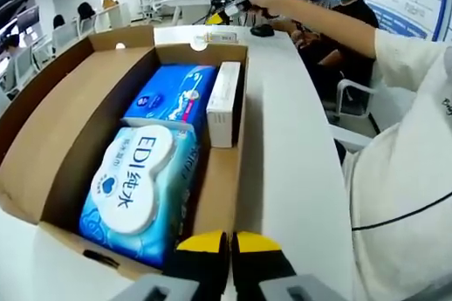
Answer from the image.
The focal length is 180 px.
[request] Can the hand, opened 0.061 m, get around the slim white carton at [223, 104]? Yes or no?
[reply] Yes
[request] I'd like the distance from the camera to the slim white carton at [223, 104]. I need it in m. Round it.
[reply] About 0.19 m
